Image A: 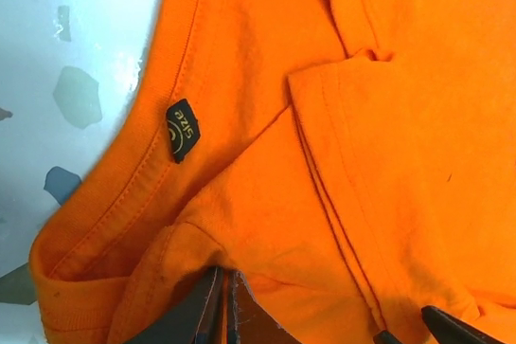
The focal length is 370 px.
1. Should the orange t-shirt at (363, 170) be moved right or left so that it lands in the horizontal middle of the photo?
left
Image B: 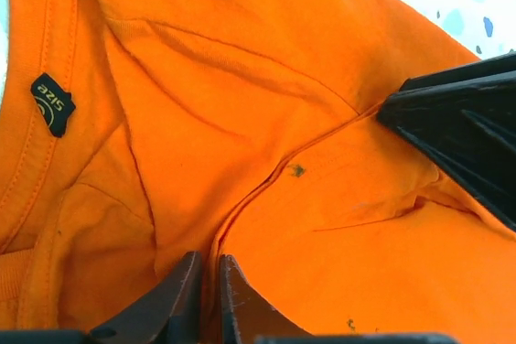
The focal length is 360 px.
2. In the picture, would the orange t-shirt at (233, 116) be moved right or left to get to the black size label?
left
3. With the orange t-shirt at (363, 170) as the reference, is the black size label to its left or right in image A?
left
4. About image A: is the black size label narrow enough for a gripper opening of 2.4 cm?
yep
